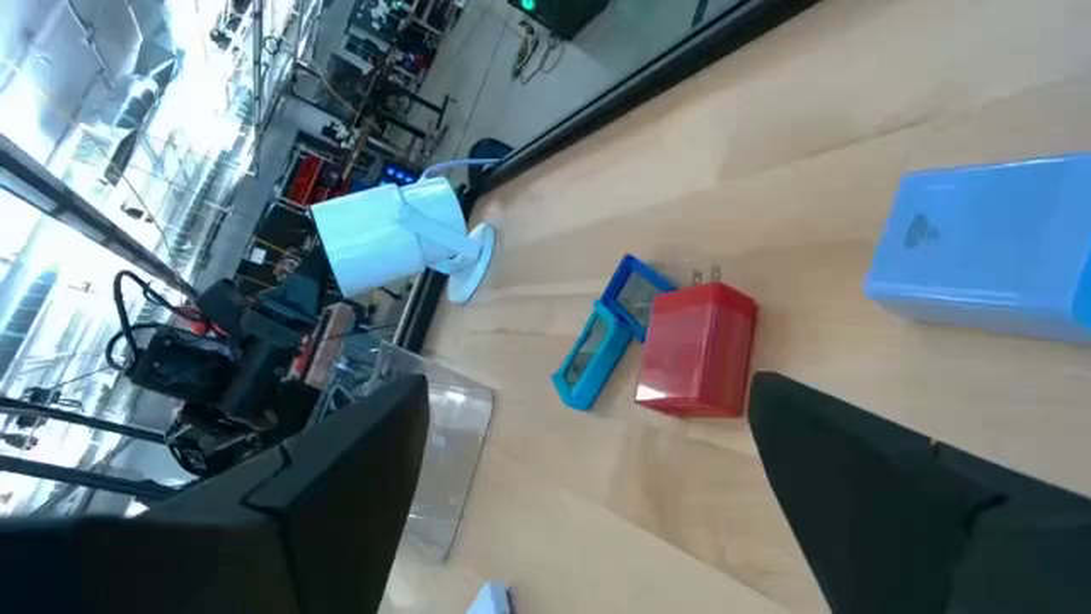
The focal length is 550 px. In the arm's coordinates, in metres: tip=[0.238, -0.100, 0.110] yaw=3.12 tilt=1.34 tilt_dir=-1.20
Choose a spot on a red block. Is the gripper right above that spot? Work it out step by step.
Red block: at (694, 369)
Where the gripper would land: (962, 532)
Error right in the image ≈ -0.056 m
Error up in the image ≈ 0.082 m
Image right, in the arm's axes = (cos(yaw), sin(yaw)) = (cos(3.12), sin(3.12)) = (-1.000, 0.022)
Image up, in the arm's axes = (-sin(yaw), cos(yaw)) = (-0.022, -1.000)
Move = error right × image right + error up × image up = -0.056 × (-1.000, 0.022) + 0.082 × (-0.022, -1.000) = (0.054, -0.083) m
Target = tip + move = (0.238, -0.100) + (0.054, -0.083) = (0.292, -0.183) m
Distance to move = √(0.054² + (-0.083)²) = 0.099 m
Lined up (within 0.02 m)? 0.099 ≥ 0.02, so no
